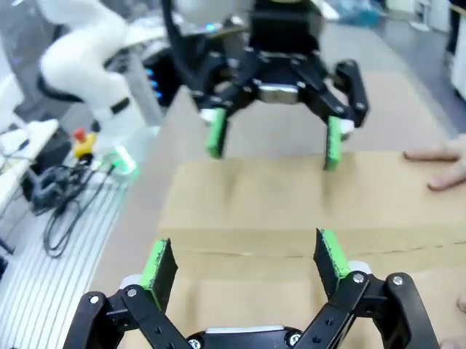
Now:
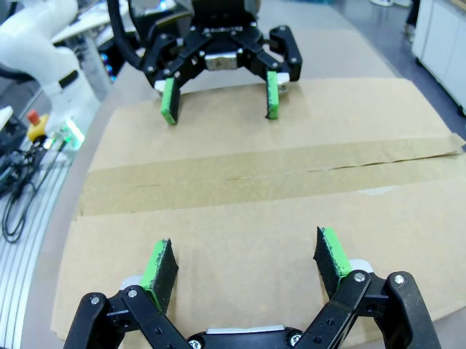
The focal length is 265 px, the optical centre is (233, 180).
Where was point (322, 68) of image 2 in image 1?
[372, 116]
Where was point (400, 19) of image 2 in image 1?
[439, 45]
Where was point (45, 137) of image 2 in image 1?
[91, 156]
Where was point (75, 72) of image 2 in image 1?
[127, 99]
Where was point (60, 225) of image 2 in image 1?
[114, 259]
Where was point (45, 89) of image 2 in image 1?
[95, 113]
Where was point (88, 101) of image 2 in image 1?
[139, 128]
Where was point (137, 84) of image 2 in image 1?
[191, 119]
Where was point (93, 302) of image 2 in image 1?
on the gripper
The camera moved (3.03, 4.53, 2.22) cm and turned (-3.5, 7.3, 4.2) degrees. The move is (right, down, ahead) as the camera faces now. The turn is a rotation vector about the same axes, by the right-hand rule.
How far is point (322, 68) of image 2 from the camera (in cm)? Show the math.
In image 1: (372, 116)
Lens distortion: too large to triangulate
Depth by eye ≈ 47.1 cm
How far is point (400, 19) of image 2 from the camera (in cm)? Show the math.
In image 1: (439, 45)
Lens distortion: too large to triangulate
Depth by eye ≈ 261.7 cm
